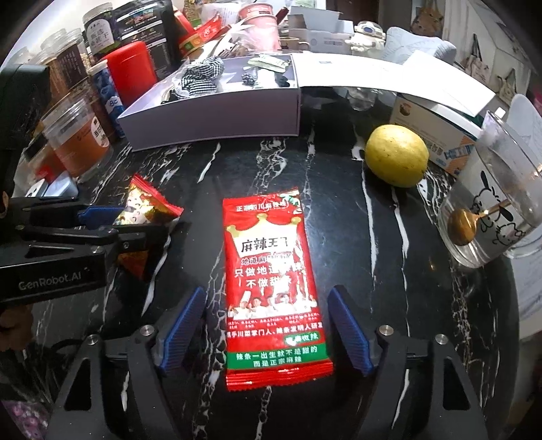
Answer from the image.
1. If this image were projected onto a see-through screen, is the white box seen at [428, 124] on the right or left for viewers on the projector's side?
Right
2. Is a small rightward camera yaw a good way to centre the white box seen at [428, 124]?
Yes
